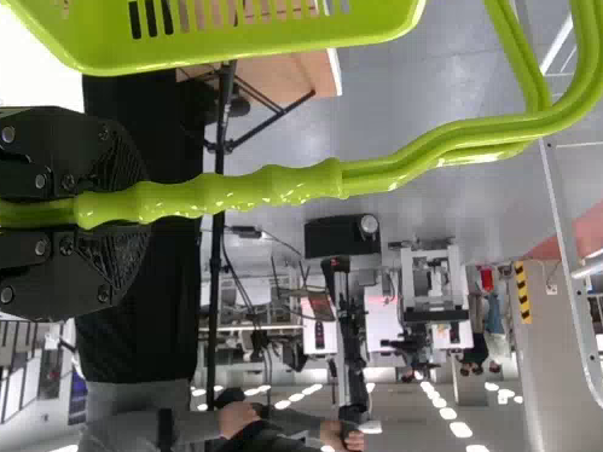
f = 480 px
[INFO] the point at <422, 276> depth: 4.55 m
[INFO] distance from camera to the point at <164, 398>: 1.17 m
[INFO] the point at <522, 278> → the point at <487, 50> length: 4.41 m
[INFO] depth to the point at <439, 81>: 1.79 m
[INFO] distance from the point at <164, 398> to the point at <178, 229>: 0.42 m
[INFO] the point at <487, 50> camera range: 1.60 m
